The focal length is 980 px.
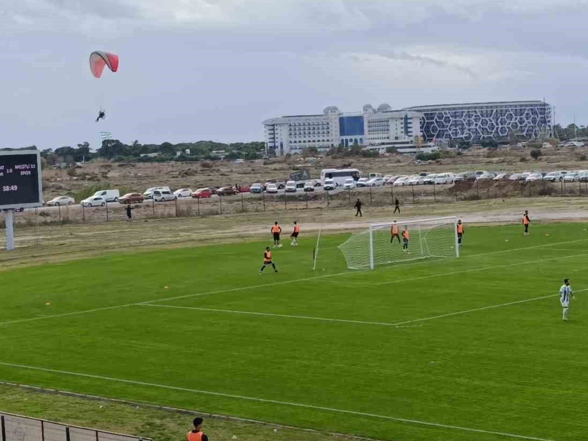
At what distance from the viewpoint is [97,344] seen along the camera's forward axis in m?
32.3

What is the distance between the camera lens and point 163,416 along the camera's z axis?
23.0 m

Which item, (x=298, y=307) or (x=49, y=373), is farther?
(x=298, y=307)

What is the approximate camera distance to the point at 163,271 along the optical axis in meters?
50.9

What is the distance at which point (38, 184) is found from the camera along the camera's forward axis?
65.2 m

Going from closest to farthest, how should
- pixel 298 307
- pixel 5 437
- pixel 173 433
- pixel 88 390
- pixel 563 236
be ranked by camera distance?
pixel 5 437 → pixel 173 433 → pixel 88 390 → pixel 298 307 → pixel 563 236

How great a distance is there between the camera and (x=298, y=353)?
2948cm

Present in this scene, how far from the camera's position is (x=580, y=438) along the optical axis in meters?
19.8

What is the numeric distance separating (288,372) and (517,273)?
20150mm

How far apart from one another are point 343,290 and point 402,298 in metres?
3.48

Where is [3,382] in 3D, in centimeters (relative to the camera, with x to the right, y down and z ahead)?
(-802, 446, 2738)

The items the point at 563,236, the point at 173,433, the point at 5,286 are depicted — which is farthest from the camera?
the point at 563,236

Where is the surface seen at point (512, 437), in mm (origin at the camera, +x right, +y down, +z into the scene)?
(4510, 4474, 20098)

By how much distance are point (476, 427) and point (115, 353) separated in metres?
13.6

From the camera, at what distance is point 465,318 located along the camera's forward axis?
3390 centimetres

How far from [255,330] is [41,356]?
23.2ft

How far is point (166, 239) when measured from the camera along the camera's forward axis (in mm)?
70337

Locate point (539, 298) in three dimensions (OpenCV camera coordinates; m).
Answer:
(9.39, 2.98, 37.32)

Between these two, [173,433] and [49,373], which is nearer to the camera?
[173,433]

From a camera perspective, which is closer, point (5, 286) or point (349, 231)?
point (5, 286)

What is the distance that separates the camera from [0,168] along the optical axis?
64.4 metres

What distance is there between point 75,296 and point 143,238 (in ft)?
96.9

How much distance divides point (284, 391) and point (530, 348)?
8.00 meters
